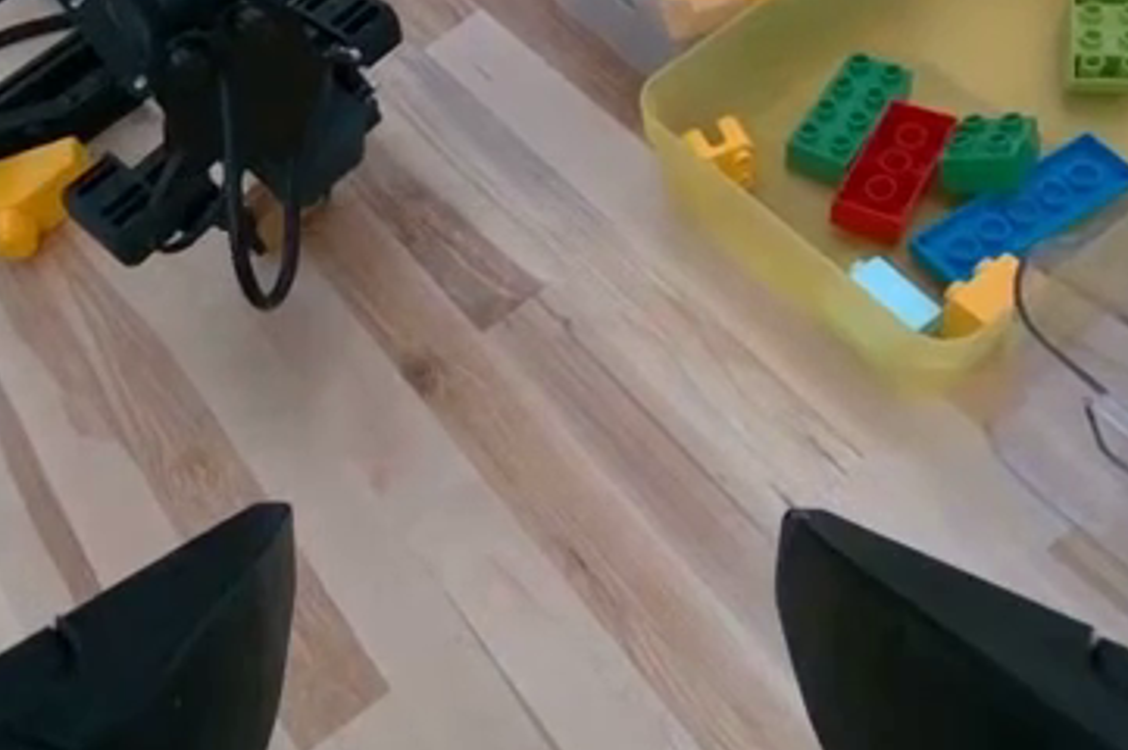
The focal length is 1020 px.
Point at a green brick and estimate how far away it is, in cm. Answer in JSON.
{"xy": [870, 82], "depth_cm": 48.9}
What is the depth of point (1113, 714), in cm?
6.3
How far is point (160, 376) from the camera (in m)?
0.540
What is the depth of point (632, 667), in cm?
41.2
